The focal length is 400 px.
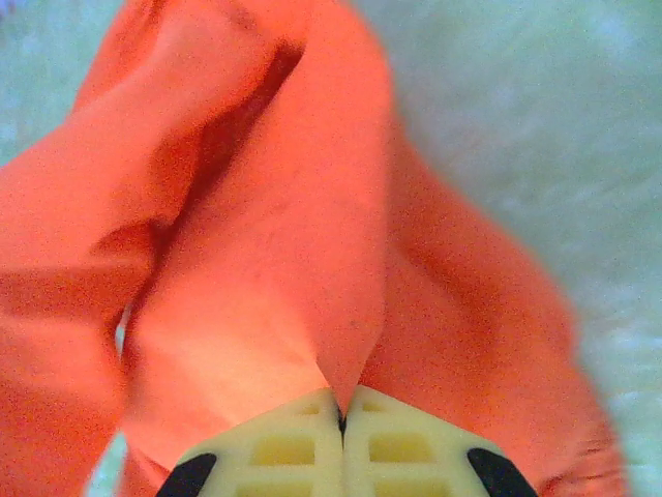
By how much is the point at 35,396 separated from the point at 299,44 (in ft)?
0.707

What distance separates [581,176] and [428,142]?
0.082 metres

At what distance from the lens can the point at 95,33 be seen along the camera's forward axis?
0.429m

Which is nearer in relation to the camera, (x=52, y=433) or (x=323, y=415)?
(x=323, y=415)

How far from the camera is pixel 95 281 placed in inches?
7.02

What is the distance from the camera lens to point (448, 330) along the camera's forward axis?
195mm

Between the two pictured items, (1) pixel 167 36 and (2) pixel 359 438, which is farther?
(1) pixel 167 36

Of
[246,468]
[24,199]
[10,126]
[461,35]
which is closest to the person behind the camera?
[246,468]

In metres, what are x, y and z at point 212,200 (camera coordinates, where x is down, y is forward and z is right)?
(-0.026, 0.218, -0.066)

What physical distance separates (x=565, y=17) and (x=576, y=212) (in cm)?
10.8

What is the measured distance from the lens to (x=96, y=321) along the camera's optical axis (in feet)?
0.602

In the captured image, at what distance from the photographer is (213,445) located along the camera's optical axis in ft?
0.218

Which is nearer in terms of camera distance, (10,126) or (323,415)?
(323,415)

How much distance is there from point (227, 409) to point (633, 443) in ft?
0.604

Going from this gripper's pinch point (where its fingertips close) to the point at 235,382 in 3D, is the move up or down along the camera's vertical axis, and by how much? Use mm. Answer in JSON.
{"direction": "down", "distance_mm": 28}

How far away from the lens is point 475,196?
0.718 feet

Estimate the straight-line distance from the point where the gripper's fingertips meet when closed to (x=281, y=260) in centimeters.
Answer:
11.0

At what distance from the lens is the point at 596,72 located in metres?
0.202

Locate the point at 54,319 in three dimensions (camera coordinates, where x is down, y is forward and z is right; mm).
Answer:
(30, 171, -120)

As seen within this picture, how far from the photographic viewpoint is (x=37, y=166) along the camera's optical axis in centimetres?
16.7

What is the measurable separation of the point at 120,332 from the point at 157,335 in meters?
0.021

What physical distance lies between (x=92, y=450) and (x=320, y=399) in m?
0.175

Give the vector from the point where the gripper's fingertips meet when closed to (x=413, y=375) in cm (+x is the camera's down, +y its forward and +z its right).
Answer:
(2.2, 9.5, 3.5)

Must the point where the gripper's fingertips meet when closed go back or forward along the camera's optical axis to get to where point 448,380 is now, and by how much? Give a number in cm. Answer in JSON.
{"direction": "forward", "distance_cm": 9.5}

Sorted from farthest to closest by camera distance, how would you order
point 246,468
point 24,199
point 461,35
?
point 461,35 > point 24,199 > point 246,468

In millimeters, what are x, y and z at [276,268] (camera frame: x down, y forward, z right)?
(9, 194, -28)

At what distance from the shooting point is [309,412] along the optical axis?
7.9 cm
